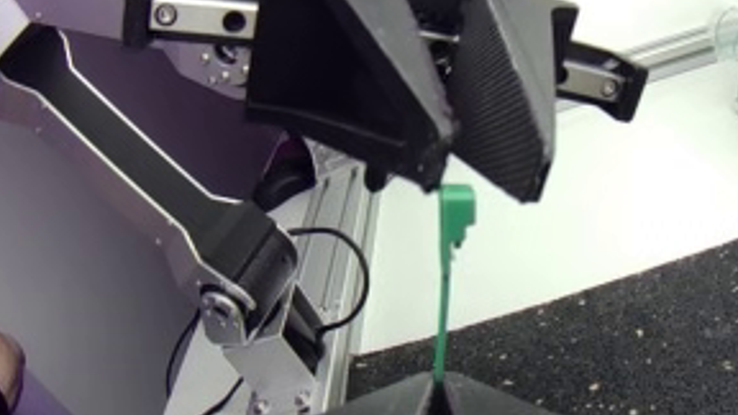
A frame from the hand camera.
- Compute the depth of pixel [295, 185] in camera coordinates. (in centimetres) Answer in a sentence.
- The depth is 82.9 cm.
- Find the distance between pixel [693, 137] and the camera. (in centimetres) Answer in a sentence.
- The depth is 54.1 cm.
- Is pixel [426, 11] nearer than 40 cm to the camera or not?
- Yes.
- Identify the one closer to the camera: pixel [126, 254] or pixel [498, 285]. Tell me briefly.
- Going with pixel [498, 285].
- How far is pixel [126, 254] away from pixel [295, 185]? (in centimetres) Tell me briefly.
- About 109.3 cm apart.
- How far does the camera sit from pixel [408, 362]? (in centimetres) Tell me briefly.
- Looks like 45.5 cm.
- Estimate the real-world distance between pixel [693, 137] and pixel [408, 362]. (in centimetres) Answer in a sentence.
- I get 37.7 cm.
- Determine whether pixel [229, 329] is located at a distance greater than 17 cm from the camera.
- Yes.
